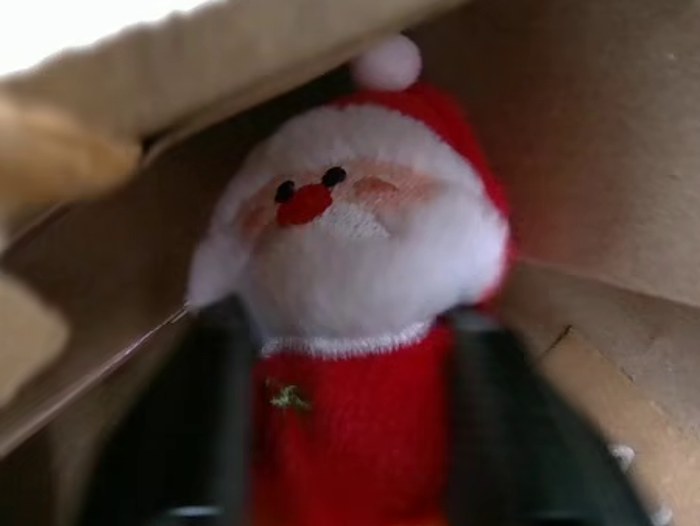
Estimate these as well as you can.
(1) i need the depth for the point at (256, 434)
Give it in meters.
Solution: 0.086
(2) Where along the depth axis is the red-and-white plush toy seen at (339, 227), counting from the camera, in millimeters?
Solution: 89
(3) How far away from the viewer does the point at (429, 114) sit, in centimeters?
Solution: 10.1
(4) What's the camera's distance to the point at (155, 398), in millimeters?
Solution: 76
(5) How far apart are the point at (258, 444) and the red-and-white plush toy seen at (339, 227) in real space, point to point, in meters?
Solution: 0.033
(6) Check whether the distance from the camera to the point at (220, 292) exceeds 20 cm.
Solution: No.
